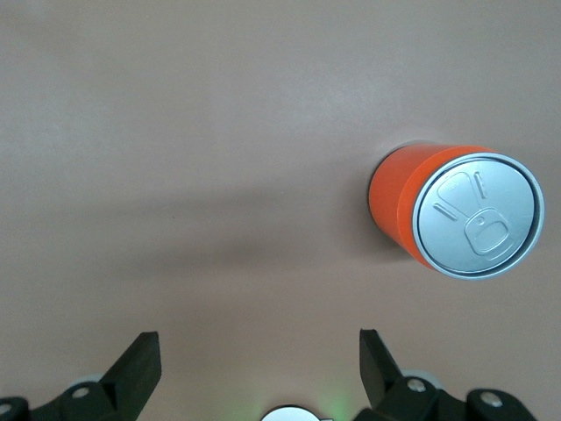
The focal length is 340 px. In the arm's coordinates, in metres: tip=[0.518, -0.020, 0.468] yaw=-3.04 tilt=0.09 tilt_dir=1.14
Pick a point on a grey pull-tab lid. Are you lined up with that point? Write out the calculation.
Grey pull-tab lid: at (479, 210)
Going straight down, the gripper lands at: (285, 195)
Gap right in the picture ≈ 0.249 m
Gap up in the picture ≈ 0.008 m (as if seen from straight overhead; perspective puts the point's pixel below the landing spot)
Picture right, in the arm's axes = (cos(yaw), sin(yaw)) = (cos(-3.04), sin(-3.04)) = (-0.995, -0.101)
Picture up, in the arm's axes = (-sin(yaw), cos(yaw)) = (0.101, -0.995)
Move = gap right × picture right + gap up × picture up = 0.249 × (-0.995, -0.101) + 0.008 × (0.101, -0.995) = (-0.247, -0.033) m
Goal = tip + move = (0.518, -0.020) + (-0.247, -0.033) = (0.271, -0.053) m
Length of the move = √((-0.247)² + (-0.033)²) = 0.249 m
Lined up (within 0.02 m)? 0.249 ≥ 0.02, so no
